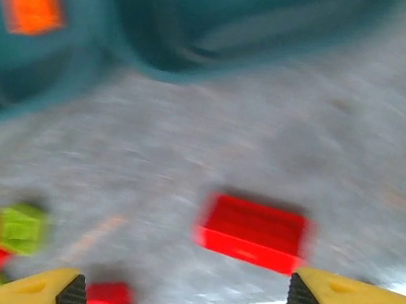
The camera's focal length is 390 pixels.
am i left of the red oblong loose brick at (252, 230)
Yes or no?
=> yes
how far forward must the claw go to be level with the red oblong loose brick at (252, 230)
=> Looks like 11.5 centimetres.
